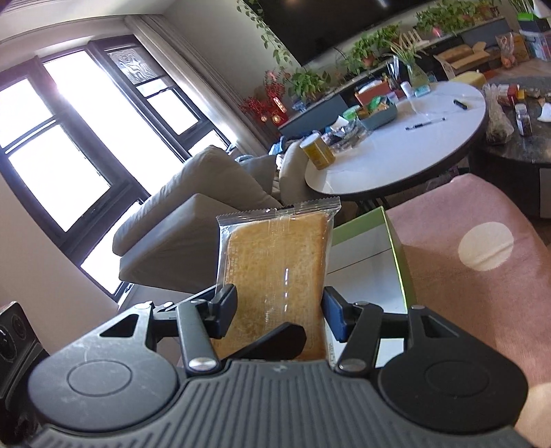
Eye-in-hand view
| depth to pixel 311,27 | 1726 mm |
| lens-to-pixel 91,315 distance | 863 mm |
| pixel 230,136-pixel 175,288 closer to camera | pixel 175,288 |
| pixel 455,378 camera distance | 41 mm |
